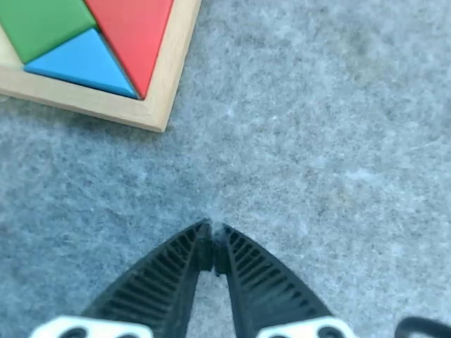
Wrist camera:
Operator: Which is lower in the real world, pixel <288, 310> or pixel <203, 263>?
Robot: Pixel <203, 263>.
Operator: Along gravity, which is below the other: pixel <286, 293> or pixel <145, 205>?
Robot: Pixel <145, 205>.
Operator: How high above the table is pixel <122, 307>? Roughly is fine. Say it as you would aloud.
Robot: Two inches.
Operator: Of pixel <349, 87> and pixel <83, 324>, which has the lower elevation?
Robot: Pixel <349, 87>.
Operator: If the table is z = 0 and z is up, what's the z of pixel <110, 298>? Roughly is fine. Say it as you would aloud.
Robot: Two inches.
